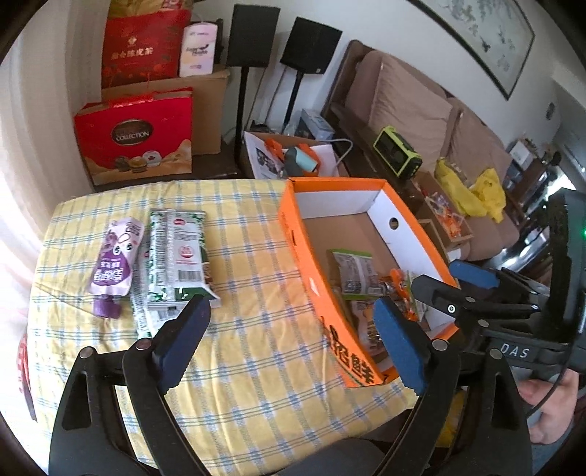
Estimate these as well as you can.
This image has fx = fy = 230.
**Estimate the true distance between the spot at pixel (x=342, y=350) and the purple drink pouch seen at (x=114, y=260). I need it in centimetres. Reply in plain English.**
About 26.3 centimeters apart.

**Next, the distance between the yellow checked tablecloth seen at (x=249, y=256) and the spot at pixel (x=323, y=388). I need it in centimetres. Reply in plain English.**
The distance is about 18.0 centimeters.

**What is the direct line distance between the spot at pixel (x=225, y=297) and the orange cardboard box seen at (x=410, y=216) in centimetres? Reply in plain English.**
Around 27.6 centimeters, point to point.

